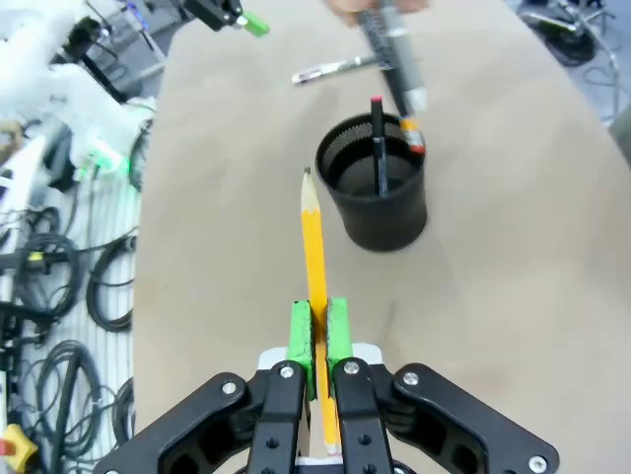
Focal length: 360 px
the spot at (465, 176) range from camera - 32.6 centimeters
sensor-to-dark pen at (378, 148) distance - 26.5 centimeters
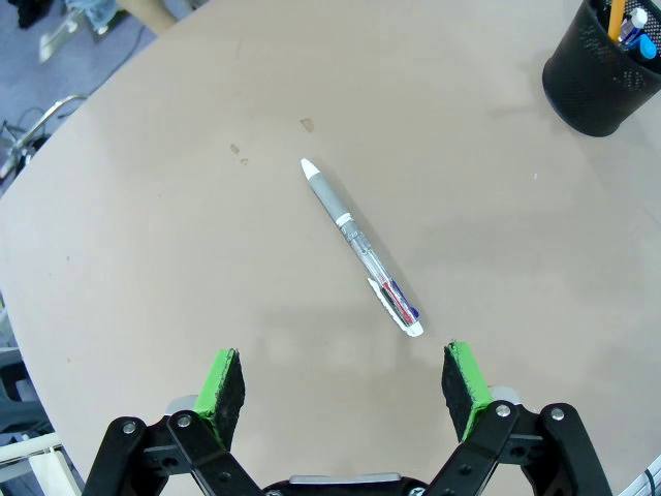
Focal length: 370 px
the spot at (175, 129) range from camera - 27.8 centimeters
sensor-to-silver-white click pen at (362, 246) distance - 24.0 centimeters
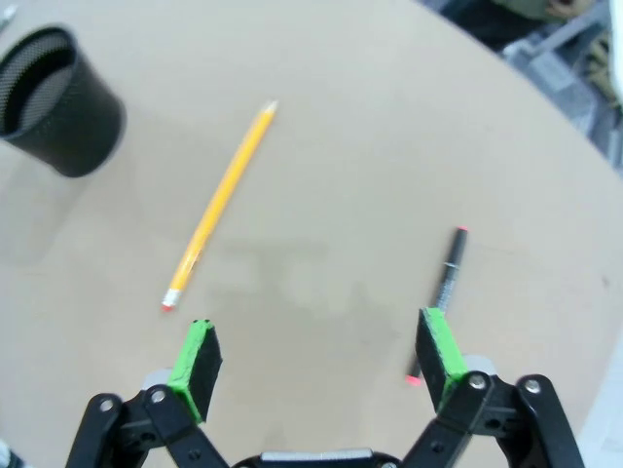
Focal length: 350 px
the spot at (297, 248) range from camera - 26.0 centimeters
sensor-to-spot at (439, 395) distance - 10.3 centimeters
